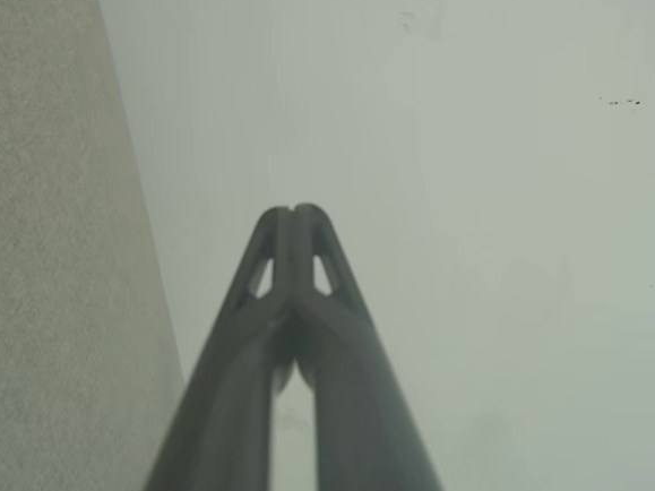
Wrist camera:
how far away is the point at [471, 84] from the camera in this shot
56 centimetres

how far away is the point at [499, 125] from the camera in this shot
58 centimetres

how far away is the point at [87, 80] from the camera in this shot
30 centimetres

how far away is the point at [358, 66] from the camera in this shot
55 centimetres

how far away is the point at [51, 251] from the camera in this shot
27 centimetres

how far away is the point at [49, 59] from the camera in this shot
26 centimetres

